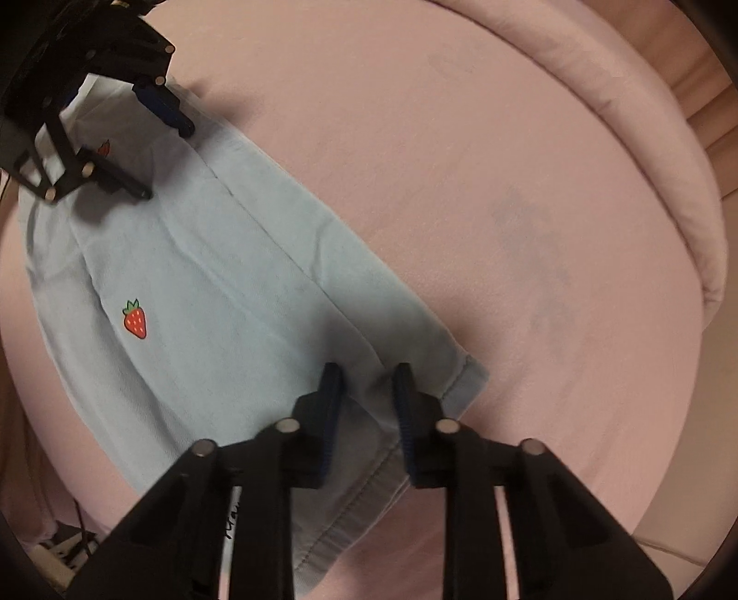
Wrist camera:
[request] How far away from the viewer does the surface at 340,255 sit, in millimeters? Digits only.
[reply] 149
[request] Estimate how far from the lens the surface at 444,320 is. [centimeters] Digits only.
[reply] 14.3
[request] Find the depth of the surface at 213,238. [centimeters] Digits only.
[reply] 14.3
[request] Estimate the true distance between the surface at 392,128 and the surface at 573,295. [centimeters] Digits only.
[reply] 15.8
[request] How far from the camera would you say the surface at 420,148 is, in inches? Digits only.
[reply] 6.0
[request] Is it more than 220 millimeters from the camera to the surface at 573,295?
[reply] no
